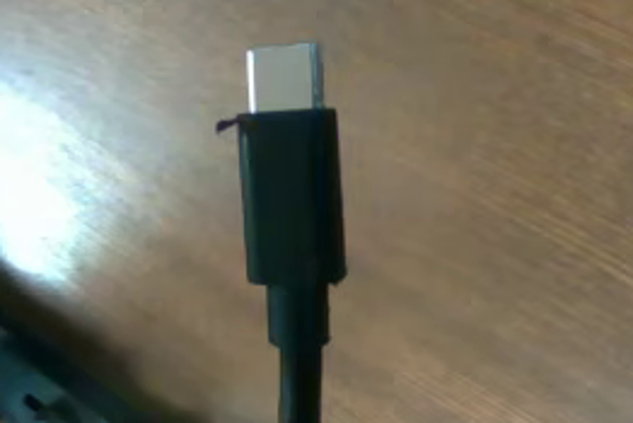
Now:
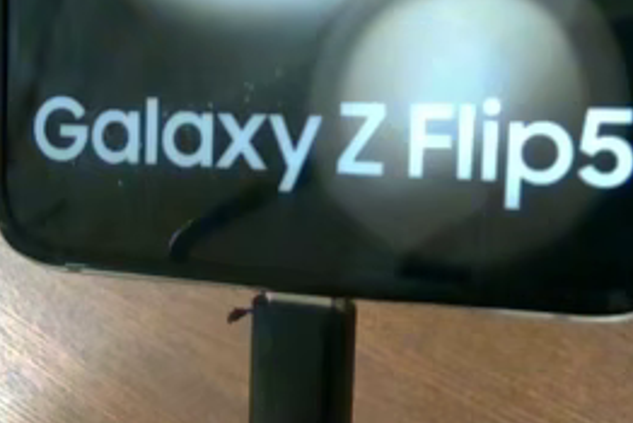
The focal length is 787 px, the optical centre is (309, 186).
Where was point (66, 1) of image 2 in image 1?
moved
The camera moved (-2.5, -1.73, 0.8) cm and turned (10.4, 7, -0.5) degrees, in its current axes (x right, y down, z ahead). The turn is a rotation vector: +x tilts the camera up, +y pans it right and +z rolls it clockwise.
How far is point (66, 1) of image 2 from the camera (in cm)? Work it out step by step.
Same point in image 1: it moved, so can't triangulate
Estimated depth ≈ 7.7 cm
